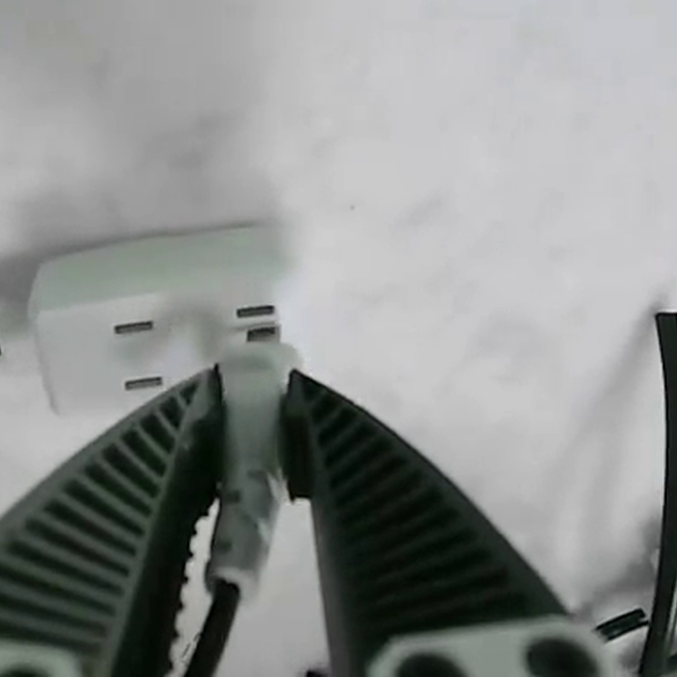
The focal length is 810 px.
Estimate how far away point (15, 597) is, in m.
0.084
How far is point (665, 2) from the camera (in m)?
0.146
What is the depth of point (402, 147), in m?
0.156
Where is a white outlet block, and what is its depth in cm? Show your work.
Position in the image: (133, 315)
Edge pixels: (36, 345), (276, 289)
Size in pixels = sqrt((276 - 36)^2 + (345 - 289)^2) = 246 px
Actual size: about 4.8 cm
Distance = focal length * actual size / size in pixels = 810 * 4.8 / 246 = 15.8 cm
